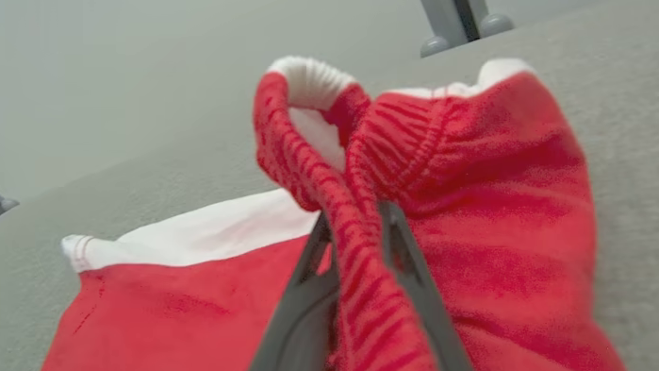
The garment at (168, 346) appears at a camera distance of 184 millimeters.
Comparing the spot at pixel (38, 163) with the spot at pixel (477, 237), the object at greater depth is the spot at pixel (38, 163).
The camera is separated from the spot at pixel (41, 167) by 913 millimeters.
The spot at pixel (629, 74) has a depth from the camera of 186 millimeters.
Of the spot at pixel (549, 323) and the spot at pixel (27, 104), the more distant from the viewpoint is the spot at pixel (27, 104).
The spot at pixel (233, 79) appears at a camera distance of 682 millimeters.
